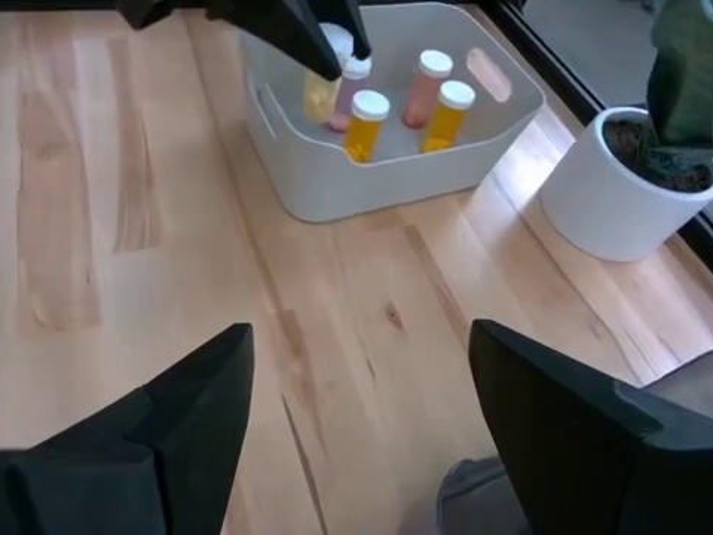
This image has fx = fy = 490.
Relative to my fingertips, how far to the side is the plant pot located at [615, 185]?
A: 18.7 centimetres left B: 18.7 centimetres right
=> B: 18.7 centimetres right
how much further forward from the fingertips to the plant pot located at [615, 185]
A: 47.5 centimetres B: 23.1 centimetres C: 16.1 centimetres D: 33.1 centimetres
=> B: 23.1 centimetres
